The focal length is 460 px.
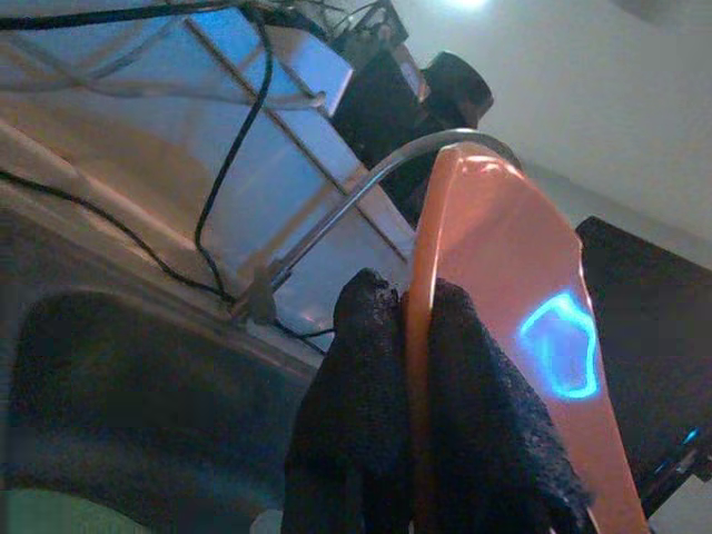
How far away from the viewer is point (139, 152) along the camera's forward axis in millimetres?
418

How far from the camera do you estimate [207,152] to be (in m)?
0.451

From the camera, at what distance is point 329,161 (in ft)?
1.674

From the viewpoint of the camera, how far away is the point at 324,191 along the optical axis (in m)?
0.542

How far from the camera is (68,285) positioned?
1.072ft

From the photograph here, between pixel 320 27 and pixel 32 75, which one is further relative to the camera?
pixel 320 27

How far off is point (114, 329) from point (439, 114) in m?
0.564

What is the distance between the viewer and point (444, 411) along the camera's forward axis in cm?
6.4

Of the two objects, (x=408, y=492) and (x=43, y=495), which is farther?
(x=43, y=495)

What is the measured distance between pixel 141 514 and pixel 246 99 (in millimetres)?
409

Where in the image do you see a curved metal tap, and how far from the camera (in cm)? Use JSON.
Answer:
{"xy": [361, 189], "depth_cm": 49.9}

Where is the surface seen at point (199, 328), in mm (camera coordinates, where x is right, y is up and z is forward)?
(-160, -62, 446)

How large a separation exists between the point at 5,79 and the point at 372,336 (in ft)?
1.344

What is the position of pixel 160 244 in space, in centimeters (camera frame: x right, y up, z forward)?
(-20.7, 2.3, 46.4)

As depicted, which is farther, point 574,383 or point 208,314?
point 208,314

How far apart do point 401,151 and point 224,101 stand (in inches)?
7.36

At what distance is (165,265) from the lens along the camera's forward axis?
0.465 meters

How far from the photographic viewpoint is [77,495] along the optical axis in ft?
1.244
